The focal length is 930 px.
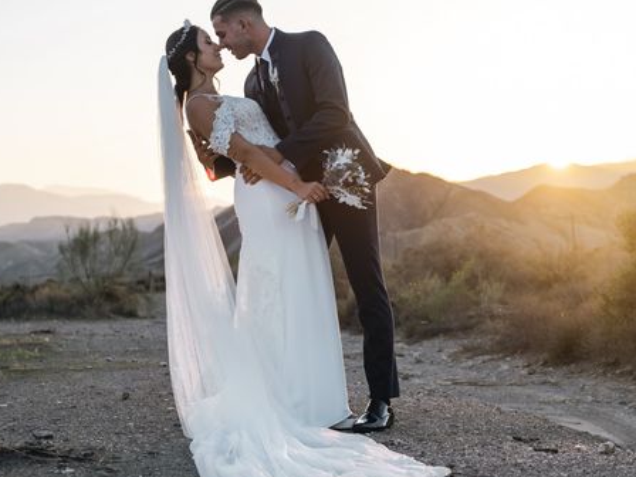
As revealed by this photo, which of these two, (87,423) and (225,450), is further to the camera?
(87,423)

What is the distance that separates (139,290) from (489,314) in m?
13.9

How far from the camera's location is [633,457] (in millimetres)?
4935

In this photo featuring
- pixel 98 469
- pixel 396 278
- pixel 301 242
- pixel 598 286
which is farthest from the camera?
pixel 396 278

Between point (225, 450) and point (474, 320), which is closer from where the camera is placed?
point (225, 450)

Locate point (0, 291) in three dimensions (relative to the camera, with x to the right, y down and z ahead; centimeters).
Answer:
(-737, 124, 2135)

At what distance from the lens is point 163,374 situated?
8.78 m

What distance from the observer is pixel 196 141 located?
218 inches

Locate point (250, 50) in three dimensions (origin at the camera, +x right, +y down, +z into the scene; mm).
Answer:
(-401, -1118, 5473)

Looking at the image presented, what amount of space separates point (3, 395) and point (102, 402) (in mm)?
1097

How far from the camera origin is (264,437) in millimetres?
4666

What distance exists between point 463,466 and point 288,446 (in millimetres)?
875

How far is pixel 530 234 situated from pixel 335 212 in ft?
76.4

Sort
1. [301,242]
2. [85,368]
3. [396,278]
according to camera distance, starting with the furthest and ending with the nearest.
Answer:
[396,278], [85,368], [301,242]

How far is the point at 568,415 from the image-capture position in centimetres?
711

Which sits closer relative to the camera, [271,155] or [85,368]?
[271,155]

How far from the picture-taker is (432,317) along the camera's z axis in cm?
1390

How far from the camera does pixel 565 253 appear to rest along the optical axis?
54.8 feet

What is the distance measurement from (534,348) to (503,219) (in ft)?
76.4

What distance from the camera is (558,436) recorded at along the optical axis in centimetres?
571

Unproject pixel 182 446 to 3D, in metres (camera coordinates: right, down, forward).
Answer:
(-0.75, 1.16, 5.15)

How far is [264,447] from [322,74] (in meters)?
2.12

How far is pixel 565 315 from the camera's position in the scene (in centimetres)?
1039
